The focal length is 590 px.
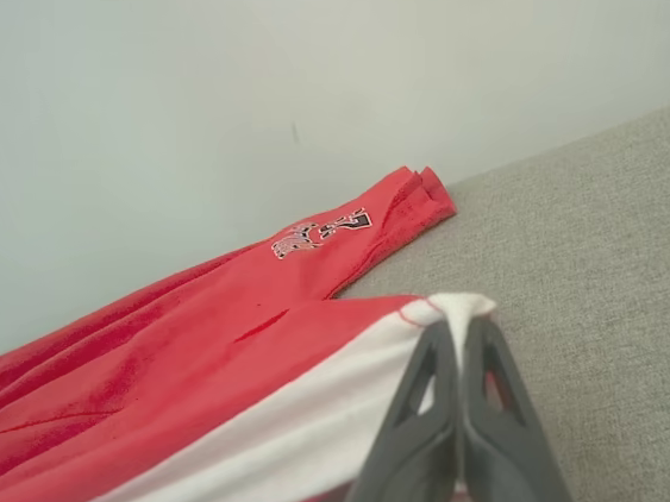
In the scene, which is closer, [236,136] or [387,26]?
[387,26]

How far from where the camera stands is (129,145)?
59.6 centimetres

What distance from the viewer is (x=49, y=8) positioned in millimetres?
523

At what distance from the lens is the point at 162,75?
547mm

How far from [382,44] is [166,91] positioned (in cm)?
19.6

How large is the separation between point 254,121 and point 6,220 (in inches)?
11.69

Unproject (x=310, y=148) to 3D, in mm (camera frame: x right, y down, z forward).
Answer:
(-22, -94, 560)

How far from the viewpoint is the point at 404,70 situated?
498 millimetres

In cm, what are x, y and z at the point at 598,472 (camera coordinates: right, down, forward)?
(6.8, 5.9, 14.1)

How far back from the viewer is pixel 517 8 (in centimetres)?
44.5

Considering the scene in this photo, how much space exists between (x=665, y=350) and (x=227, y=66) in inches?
18.03

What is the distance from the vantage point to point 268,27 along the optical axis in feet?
1.642

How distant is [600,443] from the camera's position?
14.5 centimetres

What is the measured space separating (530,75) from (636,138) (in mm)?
268

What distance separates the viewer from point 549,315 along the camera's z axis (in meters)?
0.184

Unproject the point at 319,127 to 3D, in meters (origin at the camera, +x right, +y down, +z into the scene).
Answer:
(-0.013, -0.110, 0.546)

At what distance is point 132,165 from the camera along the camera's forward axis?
60.8 cm

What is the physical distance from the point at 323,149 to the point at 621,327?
0.420 metres

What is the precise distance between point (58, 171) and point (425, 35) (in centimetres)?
37.7
